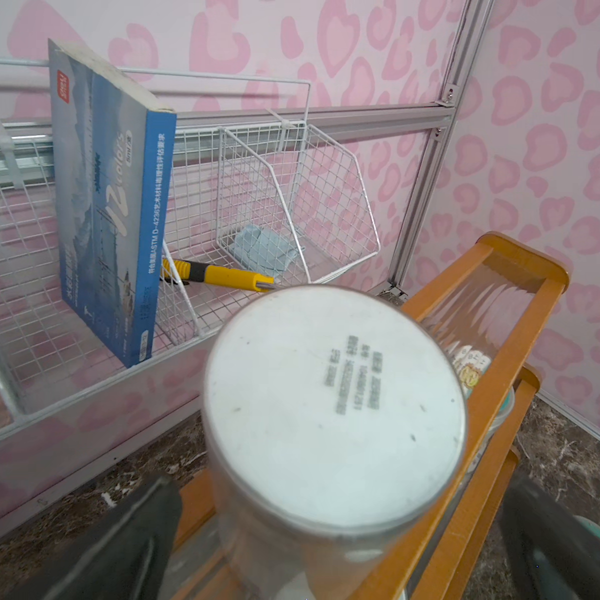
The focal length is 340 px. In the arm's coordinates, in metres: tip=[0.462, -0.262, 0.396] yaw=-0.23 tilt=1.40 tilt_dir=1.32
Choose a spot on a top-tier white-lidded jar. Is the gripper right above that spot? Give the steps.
Top-tier white-lidded jar: at (337, 400)
Where the gripper would land: (337, 489)
Offset right in the image: about -0.002 m
Offset up in the image: about 0.014 m
Image right, in the arm's axes = (cos(yaw), sin(yaw)) = (cos(-0.23), sin(-0.23)) = (0.974, -0.228)
Image up, in the arm's axes = (-sin(yaw), cos(yaw)) = (0.228, 0.974)
Move = offset right * image right + offset up * image up = -0.002 * (0.974, -0.228) + 0.014 * (0.228, 0.974) = (0.001, 0.014) m
New position = tip + move = (0.462, -0.262) + (0.001, 0.014) = (0.463, -0.248) m
Distance to move = sqrt(0.001^2 + 0.014^2) = 0.014 m
Lined up (within 0.02 m)? 0.014 < 0.02, so yes
